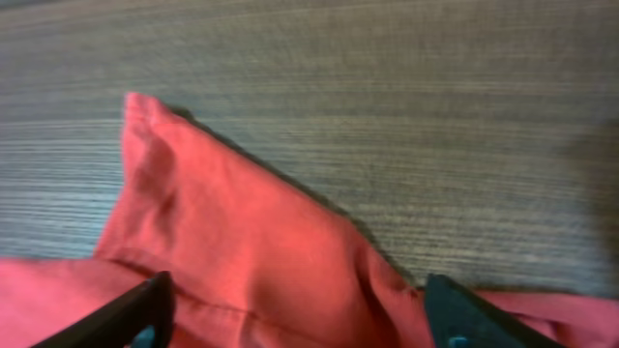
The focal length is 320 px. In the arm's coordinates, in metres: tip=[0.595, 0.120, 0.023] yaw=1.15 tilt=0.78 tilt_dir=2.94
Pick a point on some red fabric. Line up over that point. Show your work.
Red fabric: at (288, 284)
Spot straight below the gripper: (320, 286)
Error right in the image ≈ -0.012 m
Error up in the image ≈ 0.001 m
Image right, in the arm's axes = (cos(yaw), sin(yaw)) = (cos(1.15), sin(1.15)) = (0.408, 0.913)
Image up, in the arm's axes = (-sin(yaw), cos(yaw)) = (-0.913, 0.408)
Move = error right * image right + error up * image up = -0.012 * (0.408, 0.913) + 0.001 * (-0.913, 0.408) = (-0.006, -0.011) m
Goal = tip + move = (0.595, 0.120) + (-0.006, -0.011) = (0.589, 0.109) m
Distance to move = sqrt((-0.006)^2 + (-0.011)^2) = 0.013 m
Already lined up (within 0.02 m)? 0.013 < 0.02, so yes
